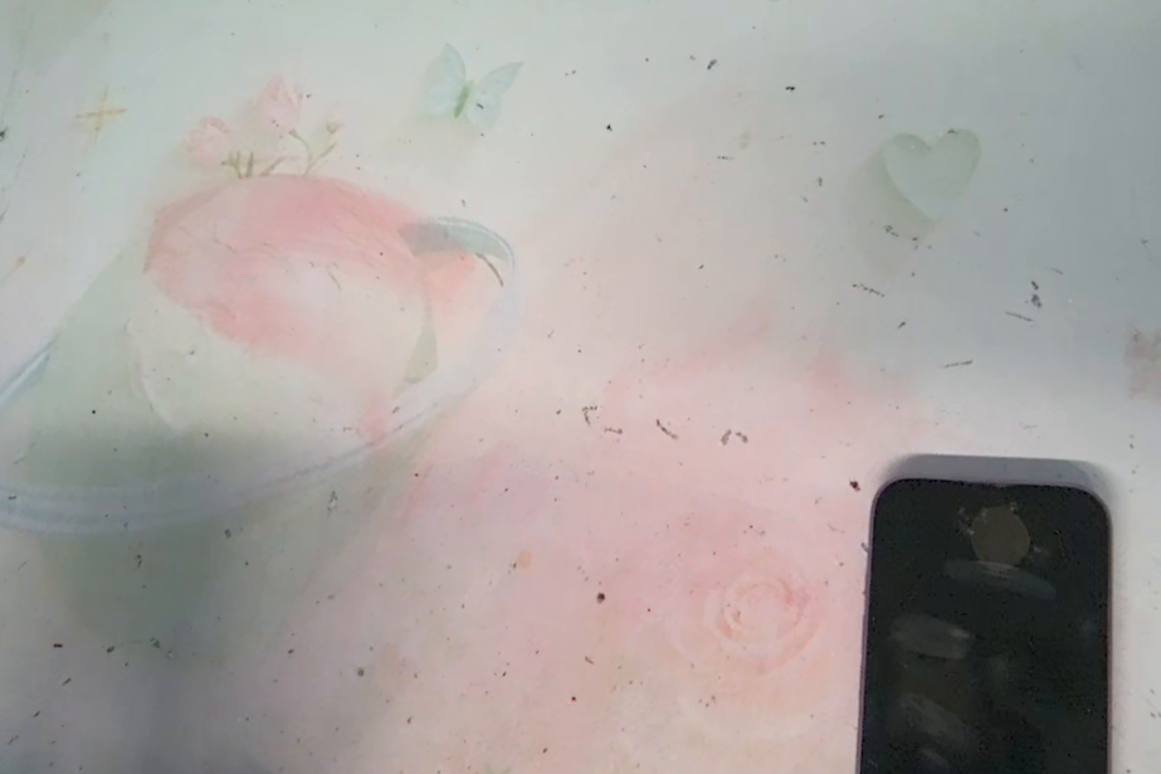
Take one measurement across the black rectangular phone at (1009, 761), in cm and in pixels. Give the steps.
Actual span ≈ 7.0 cm
Edge pixels: (859, 759), (1107, 763)
Span in pixels = sqrt((1107 - 859)^2 + (763 - 759)^2) = 248 px
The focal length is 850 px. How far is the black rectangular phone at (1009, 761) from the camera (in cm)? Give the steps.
Depth = focal length * actual span / span in pixels = 850 * 7.0 / 248 = 24.0 cm
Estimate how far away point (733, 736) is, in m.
0.278
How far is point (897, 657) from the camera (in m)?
0.263
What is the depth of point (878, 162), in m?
0.312
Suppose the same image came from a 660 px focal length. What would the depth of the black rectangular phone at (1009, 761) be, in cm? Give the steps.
Depth = focal length * actual span / span in pixels = 660 * 7.0 / 248 = 18.6 cm
